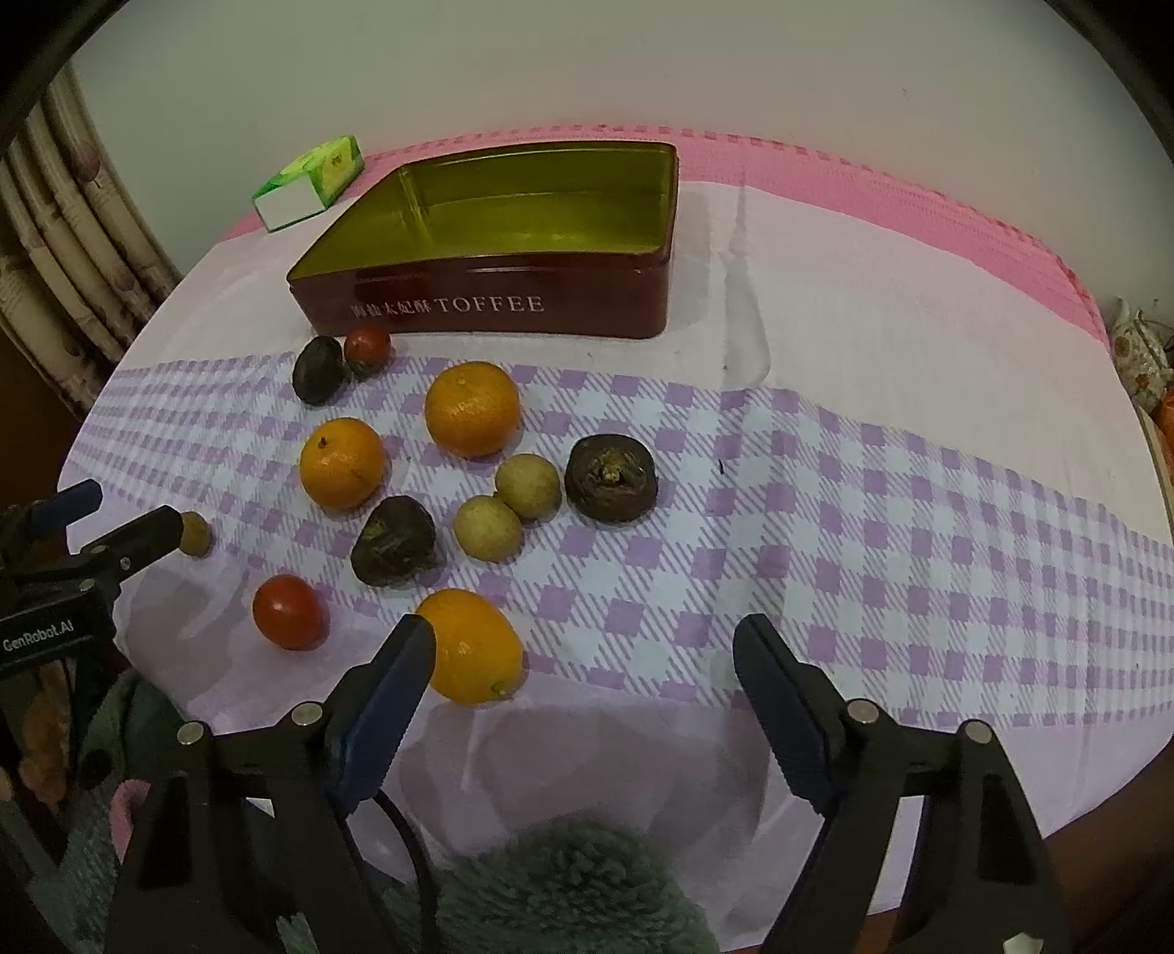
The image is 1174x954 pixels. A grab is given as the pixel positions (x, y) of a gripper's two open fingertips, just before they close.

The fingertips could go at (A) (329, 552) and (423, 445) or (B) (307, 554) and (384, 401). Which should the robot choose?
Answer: B

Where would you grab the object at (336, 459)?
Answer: [[307, 525], [398, 426]]

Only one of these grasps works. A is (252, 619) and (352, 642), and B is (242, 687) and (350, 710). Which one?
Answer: A

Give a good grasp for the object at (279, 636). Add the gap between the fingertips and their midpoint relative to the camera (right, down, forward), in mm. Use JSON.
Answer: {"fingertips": [[284, 671], [318, 560]], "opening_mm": 53, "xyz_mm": [-123, 51, 163]}

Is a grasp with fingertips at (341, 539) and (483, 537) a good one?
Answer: No

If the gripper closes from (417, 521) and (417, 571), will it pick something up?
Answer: No

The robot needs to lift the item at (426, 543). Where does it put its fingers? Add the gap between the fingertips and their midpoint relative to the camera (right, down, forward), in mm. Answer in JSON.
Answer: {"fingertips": [[364, 516], [440, 595]], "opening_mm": 54, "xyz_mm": [-75, 22, 172]}

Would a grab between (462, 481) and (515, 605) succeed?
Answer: Yes

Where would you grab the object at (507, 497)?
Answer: [[571, 544], [582, 430]]

